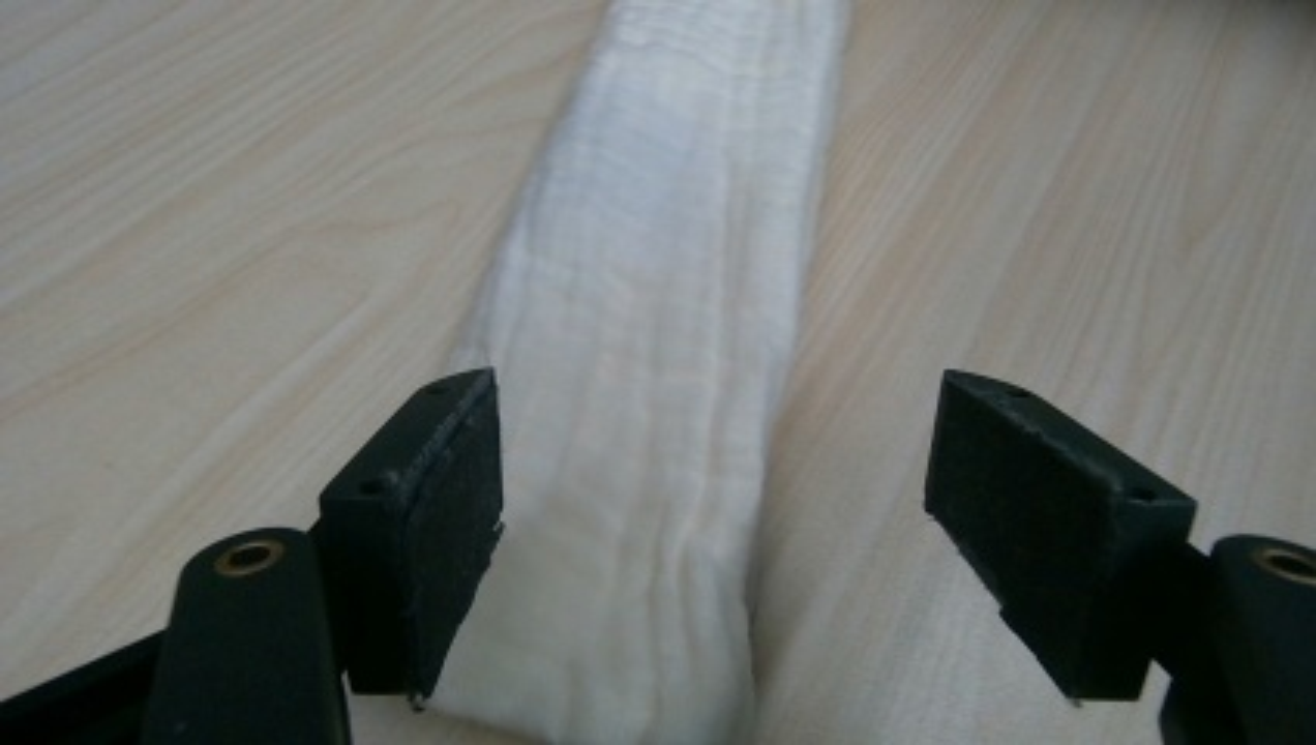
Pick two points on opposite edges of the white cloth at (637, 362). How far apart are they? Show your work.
Real size ≈ 7.3 cm
Endpoints: (464, 339), (780, 382)
Apparent size = √((780 − 464)² + (382 − 339)²) = 319 px
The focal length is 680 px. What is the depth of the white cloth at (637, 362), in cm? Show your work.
Distance = focal length × real size / apparent size = 680 × 7.3 / 319 = 15.6 cm
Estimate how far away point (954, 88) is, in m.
0.21
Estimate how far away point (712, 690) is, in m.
0.12
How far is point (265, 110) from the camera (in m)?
0.18
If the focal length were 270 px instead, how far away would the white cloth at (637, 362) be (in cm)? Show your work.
Distance = focal length × real size / apparent size = 270 × 7.3 / 319 = 6.2 cm
